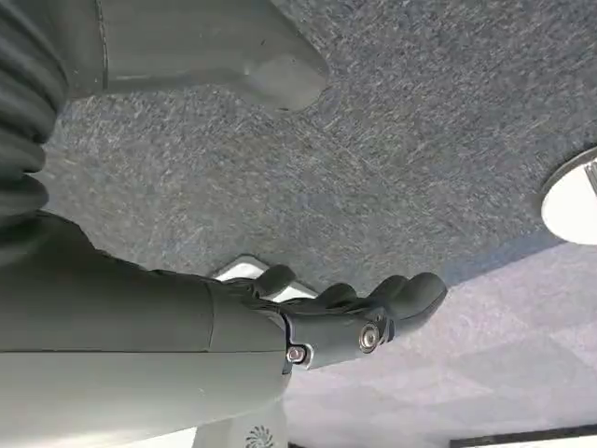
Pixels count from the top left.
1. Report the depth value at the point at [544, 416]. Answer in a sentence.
The estimated depth of the point at [544, 416] from the camera is 207.7 cm.
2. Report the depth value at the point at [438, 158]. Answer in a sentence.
The estimated depth of the point at [438, 158] from the camera is 87.7 cm.
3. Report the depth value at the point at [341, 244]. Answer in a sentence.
The estimated depth of the point at [341, 244] from the camera is 115.0 cm.
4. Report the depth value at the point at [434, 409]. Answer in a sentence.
The estimated depth of the point at [434, 409] from the camera is 213.0 cm.
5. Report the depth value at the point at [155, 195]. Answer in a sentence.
The estimated depth of the point at [155, 195] from the camera is 107.7 cm.
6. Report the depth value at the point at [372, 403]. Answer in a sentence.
The estimated depth of the point at [372, 403] from the camera is 214.4 cm.
